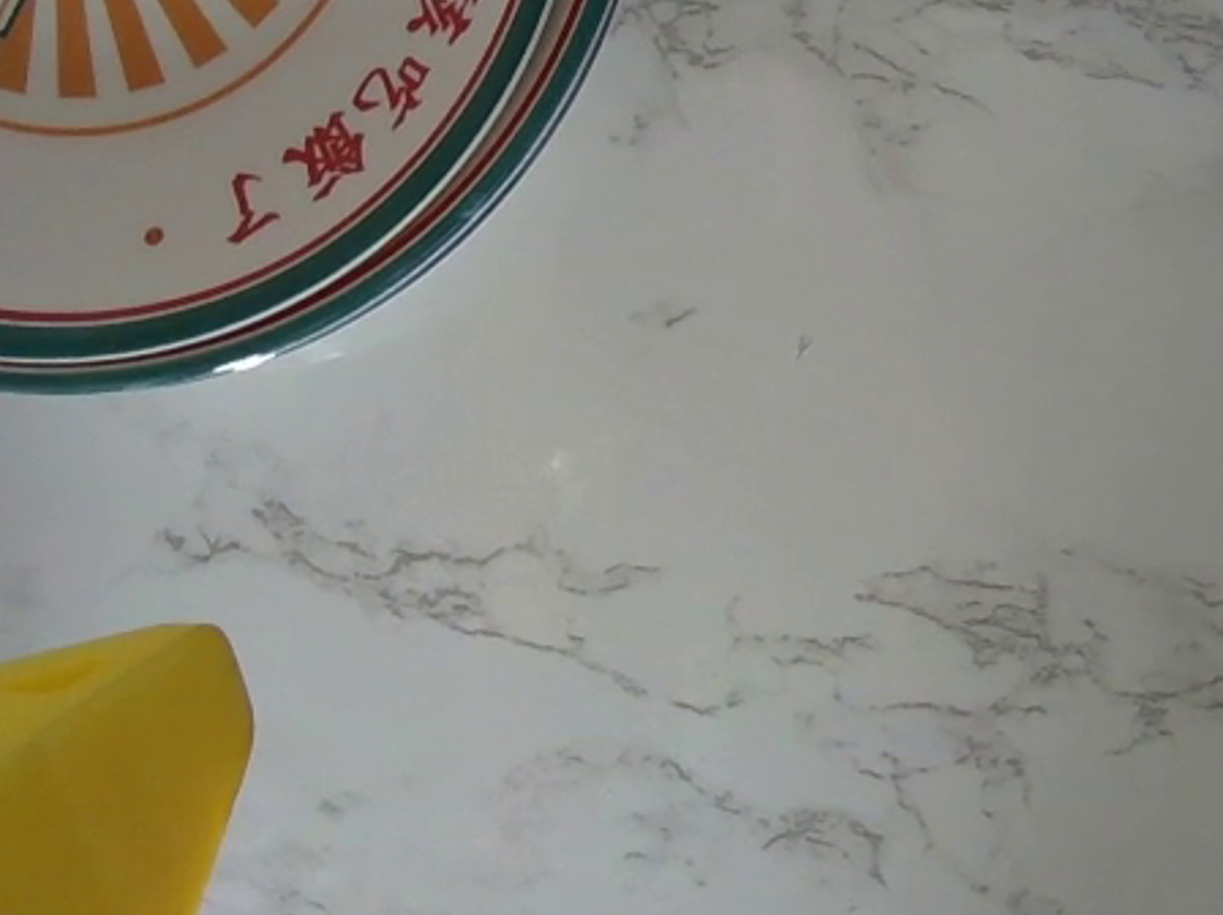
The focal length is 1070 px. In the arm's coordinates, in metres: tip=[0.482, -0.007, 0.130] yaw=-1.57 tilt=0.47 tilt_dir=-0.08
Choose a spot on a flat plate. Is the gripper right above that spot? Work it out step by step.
Flat plate: pixel (205, 12)
Where the gripper would land: (761, 484)
Gap right in the image ≈ -0.099 m
Gap up in the image ≈ 0.086 m
Image right, in the arm's axes = (cos(yaw), sin(yaw)) = (cos(-1.57), sin(-1.57)) = (0.001, -1.000)
Image up, in the arm's axes = (-sin(yaw), cos(yaw)) = (1.000, 0.001)
Move = gap right × image right + gap up × image up = -0.099 × (0.001, -1.000) + 0.086 × (1.000, 0.001) = (0.086, 0.099) m
Goal = tip + move = (0.482, -0.007) + (0.086, 0.099) = (0.568, 0.092) m
Distance to move = √(0.086² + 0.099²) = 0.131 m
Lined up (within 0.02 m)? 0.131 ≥ 0.02, so no
